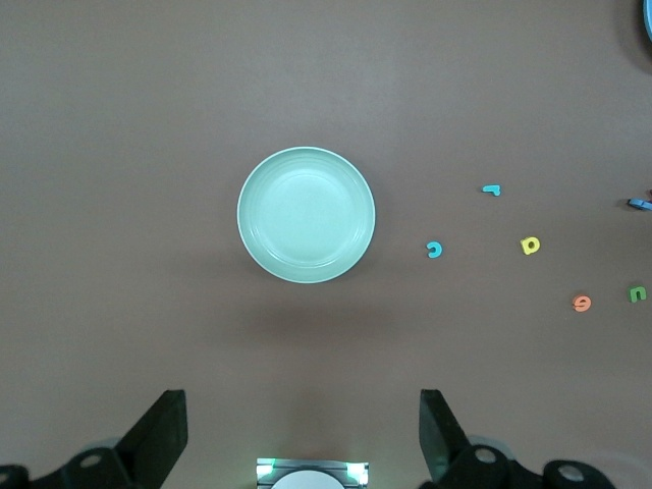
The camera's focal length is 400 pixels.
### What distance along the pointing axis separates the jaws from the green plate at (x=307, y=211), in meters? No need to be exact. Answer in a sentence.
It's 0.43 m.

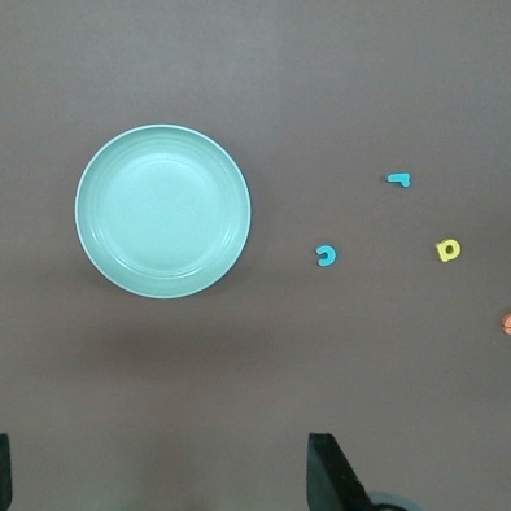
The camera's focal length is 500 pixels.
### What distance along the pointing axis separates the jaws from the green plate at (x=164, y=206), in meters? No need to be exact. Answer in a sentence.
It's 0.43 m.

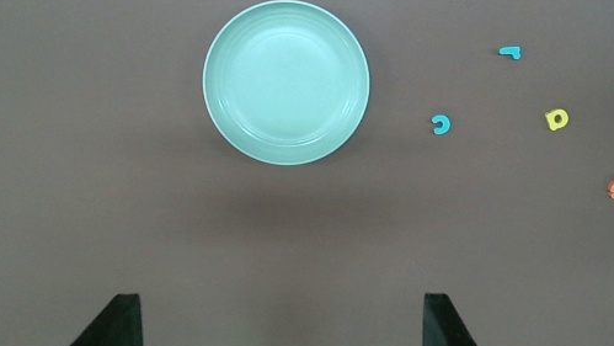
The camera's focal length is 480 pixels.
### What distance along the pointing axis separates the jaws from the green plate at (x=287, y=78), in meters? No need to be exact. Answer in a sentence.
It's 0.43 m.

